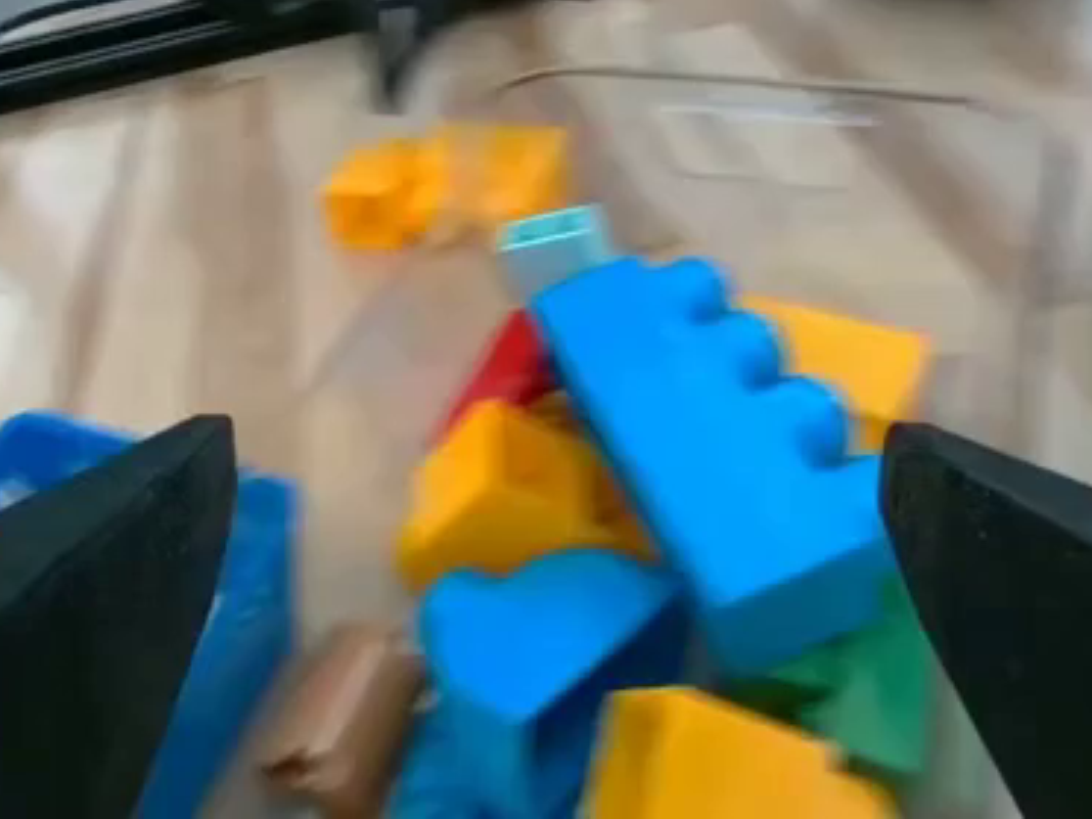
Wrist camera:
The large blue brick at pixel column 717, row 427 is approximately 5.8 cm in width.
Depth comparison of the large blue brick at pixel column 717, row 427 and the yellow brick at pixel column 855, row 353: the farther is the yellow brick.
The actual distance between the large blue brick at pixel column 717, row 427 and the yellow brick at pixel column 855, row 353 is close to 7.8 cm.
